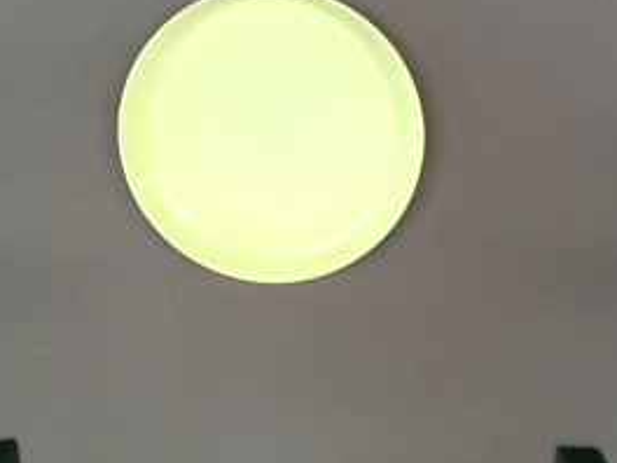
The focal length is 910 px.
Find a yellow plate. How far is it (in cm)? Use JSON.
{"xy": [269, 118], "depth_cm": 56.0}
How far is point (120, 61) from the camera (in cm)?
55.8
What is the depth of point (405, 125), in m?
0.552
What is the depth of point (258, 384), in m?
0.607
